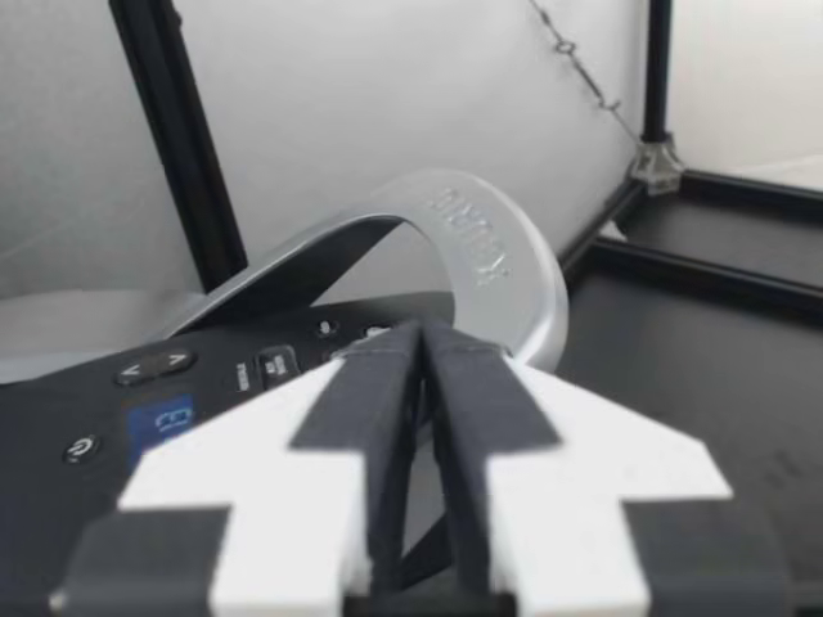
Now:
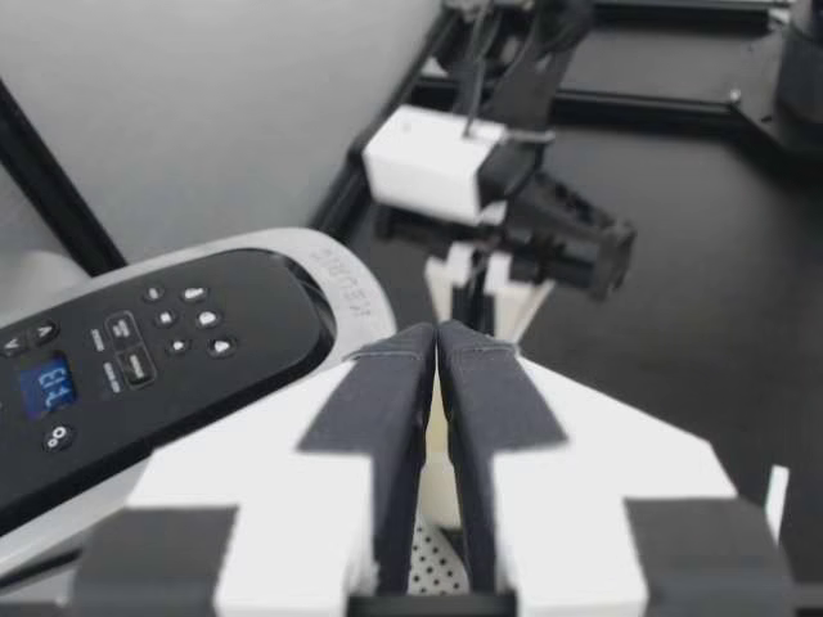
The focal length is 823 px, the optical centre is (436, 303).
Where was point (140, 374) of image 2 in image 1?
hidden
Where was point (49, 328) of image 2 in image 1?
[183, 356]
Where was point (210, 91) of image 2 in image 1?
[393, 179]
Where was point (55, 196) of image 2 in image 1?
[210, 239]
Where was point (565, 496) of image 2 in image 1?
on the gripper
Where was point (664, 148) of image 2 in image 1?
out of view
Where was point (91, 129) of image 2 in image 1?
[267, 180]
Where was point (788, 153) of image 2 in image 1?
out of view
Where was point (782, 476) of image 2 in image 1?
out of view
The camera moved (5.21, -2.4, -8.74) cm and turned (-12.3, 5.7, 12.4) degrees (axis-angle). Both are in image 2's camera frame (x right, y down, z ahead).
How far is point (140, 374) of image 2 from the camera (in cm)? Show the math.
In image 1: hidden, so can't triangulate
Depth by eye ~ 27.6 cm
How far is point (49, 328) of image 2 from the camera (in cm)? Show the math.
In image 1: (183, 356)
Lens distortion: small
Without the rotation = (183, 356) rotated by (12.3, -5.7, -12.4) degrees = (89, 243)
Parallax in y = 243 - 328 = -85 px
Pixels from centre = 243 - 303 = -60 px
Depth = (focal length * move down - pixels from centre * move ahead) / parallax = (823 * (-2.4) - (-60) * (-8.74)) / (-85) = (-1975.2 - 524.4) / (-85) = -2499.6 / (-85) = 29.4 cm
